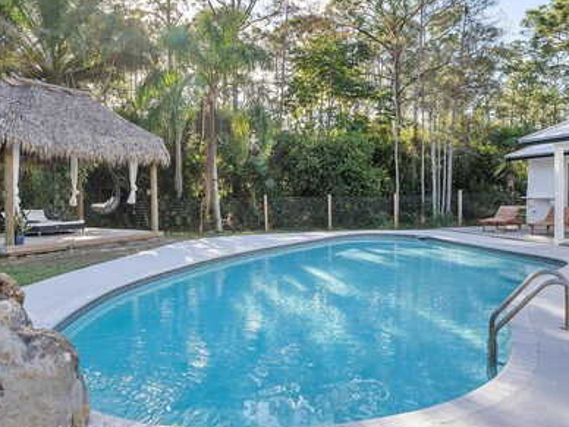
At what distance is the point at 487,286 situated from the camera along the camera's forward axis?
890 cm

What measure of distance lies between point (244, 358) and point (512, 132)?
21522mm

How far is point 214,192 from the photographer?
53.5ft

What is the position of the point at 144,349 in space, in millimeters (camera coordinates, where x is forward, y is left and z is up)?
(5990, 1743, -1694)

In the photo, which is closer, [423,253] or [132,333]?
[132,333]

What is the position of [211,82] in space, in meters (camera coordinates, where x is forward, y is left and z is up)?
(15.48, 2.37, 4.28)

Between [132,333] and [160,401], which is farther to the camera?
[132,333]

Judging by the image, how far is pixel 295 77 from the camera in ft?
79.6

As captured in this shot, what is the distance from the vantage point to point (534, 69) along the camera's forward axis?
75.8 feet

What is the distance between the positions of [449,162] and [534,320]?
48.5 feet

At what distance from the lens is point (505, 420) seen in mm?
3308

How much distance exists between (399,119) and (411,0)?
15.7 ft

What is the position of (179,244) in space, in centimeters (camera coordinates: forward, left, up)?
(1338, 293, -85)

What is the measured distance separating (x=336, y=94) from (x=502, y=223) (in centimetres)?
1034

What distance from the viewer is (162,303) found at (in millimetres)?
8055

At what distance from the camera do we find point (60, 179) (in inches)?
644

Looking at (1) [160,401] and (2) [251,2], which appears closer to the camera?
(1) [160,401]

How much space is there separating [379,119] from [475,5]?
6.32 meters

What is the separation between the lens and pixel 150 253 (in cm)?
1161

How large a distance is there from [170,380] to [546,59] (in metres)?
24.6

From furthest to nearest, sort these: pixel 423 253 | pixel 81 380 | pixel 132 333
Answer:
pixel 423 253 → pixel 132 333 → pixel 81 380

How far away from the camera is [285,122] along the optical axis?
23834mm

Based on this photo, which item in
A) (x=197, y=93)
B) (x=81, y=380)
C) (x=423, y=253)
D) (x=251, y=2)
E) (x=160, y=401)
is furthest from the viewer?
(x=251, y=2)
